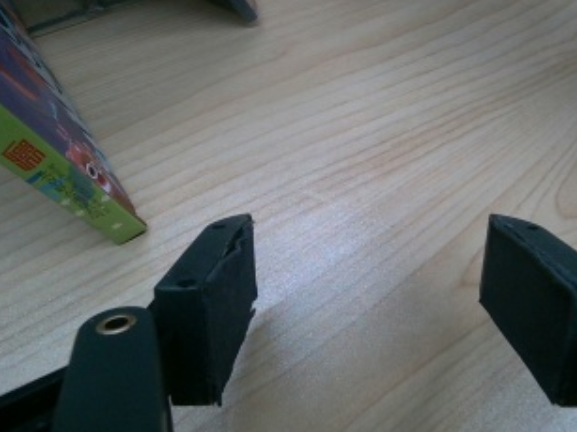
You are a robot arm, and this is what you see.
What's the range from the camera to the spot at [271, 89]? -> Around 0.171 metres.
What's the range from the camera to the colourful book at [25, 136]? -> Around 0.091 metres.
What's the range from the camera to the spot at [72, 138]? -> Around 0.122 metres.
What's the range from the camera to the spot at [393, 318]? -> Around 0.110 metres.
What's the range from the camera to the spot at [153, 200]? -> Around 0.139 metres.
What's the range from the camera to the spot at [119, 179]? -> Around 0.145 metres.
